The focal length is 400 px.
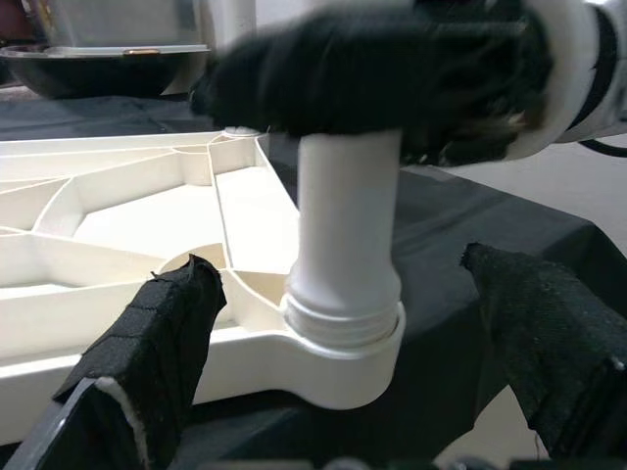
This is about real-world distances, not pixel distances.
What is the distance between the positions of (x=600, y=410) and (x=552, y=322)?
0.051 feet

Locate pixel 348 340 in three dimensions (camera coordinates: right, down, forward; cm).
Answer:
(1.4, 4.3, 16.2)

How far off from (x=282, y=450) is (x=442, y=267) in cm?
15.9

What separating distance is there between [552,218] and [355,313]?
0.961ft

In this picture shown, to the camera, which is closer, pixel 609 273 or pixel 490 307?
pixel 490 307

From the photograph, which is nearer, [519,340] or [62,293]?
[519,340]

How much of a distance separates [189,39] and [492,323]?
91.9cm

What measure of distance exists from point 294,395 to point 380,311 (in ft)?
0.20

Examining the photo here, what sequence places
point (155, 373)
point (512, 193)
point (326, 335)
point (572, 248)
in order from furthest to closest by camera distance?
point (512, 193), point (572, 248), point (326, 335), point (155, 373)

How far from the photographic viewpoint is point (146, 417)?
65 millimetres

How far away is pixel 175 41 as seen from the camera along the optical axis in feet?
2.71

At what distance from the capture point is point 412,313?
0.732ft

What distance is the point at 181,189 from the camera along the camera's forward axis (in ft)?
1.13

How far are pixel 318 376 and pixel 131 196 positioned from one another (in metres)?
0.23

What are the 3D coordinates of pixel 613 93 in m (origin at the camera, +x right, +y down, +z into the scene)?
(0.110, -0.052, 0.142)

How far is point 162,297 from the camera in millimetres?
77

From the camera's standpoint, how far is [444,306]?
23.4 cm

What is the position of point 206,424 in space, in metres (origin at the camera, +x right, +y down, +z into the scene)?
(-0.047, 0.083, 0.172)

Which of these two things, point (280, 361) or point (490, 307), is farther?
point (280, 361)

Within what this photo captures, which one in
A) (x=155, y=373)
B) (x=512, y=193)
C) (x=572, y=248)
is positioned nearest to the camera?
(x=155, y=373)

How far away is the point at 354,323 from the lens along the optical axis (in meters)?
0.16

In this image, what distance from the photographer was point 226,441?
0.17 meters

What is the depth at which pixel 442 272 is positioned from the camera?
0.872ft
